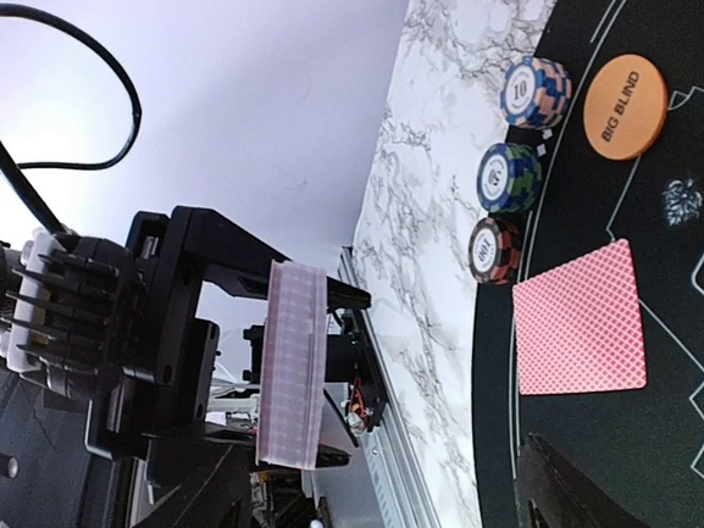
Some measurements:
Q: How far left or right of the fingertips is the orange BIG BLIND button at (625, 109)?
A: 11cm to the right
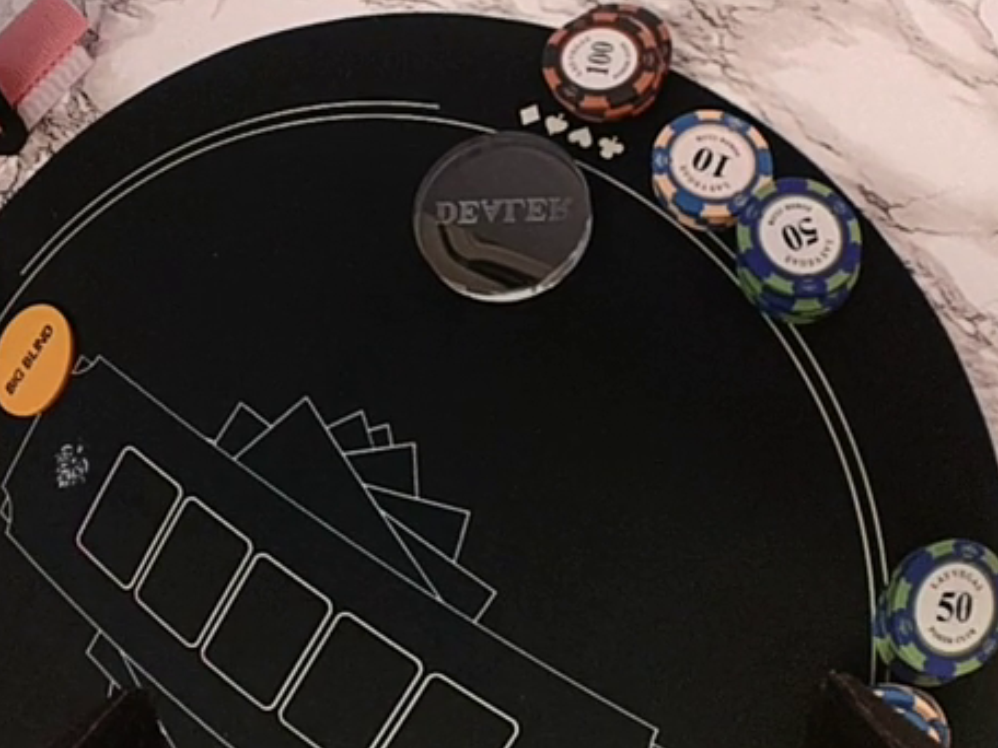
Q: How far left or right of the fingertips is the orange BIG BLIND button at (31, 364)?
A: 19cm to the left
